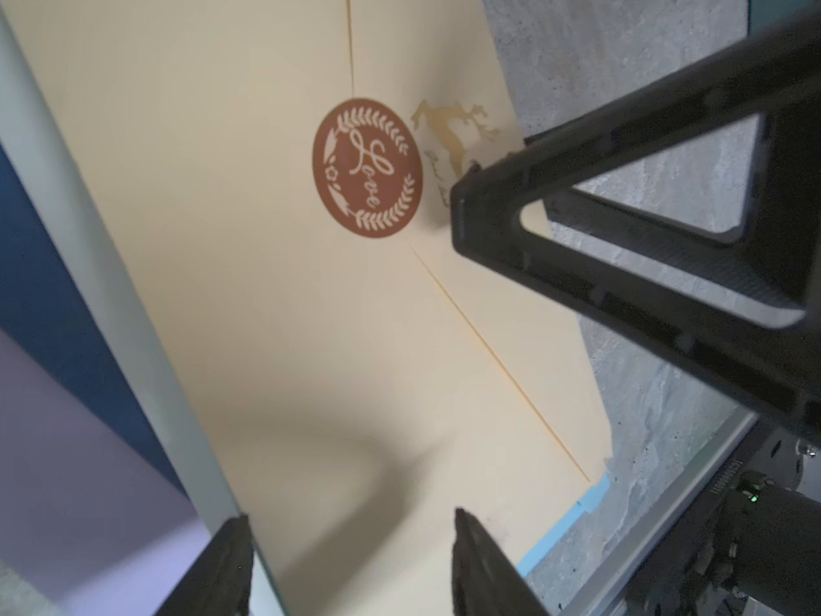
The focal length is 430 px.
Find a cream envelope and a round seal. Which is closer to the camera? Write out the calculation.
Cream envelope: pixel (211, 8), depth ~ 8.5 cm
Round seal: pixel (365, 153), depth ~ 10.7 cm
Depths: 8.5 < 10.7
Closer: cream envelope
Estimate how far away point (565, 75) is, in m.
0.17
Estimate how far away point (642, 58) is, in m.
0.19
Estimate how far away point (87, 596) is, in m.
0.10
